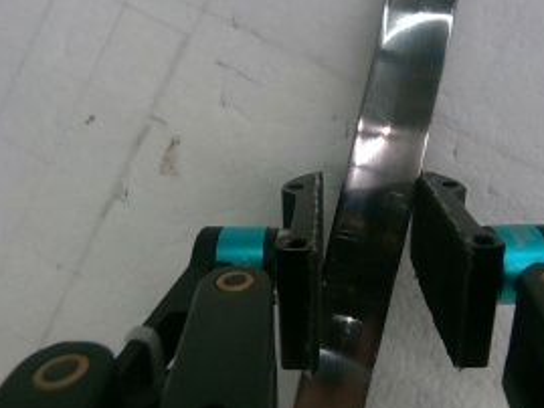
> What is the distance between the camera and point (524, 255)?
A) 0.07 m B) 0.01 m C) 0.02 m D) 0.04 m
A
> Give me the depth of point (449, 295).
A) 0.07 m B) 0.05 m
A
> Can you tell if the shiny handle at pixel (407, 73) is more than 0.037 m away from the camera?
A) Yes B) No
A
> So how far is point (150, 269) from the shiny handle at pixel (407, 73)?
A) 0.05 m B) 0.08 m C) 0.13 m D) 0.22 m
B
> i need the depth for point (110, 150)
A) 0.12 m B) 0.24 m C) 0.89 m D) 0.46 m
A
> Tell me how far into the scene point (472, 140) sits, measured from the camera.
A) 0.11 m B) 0.17 m
A
> Estimate the distance between the camera and point (75, 3).
A) 0.13 m B) 0.87 m C) 0.46 m D) 0.24 m
A
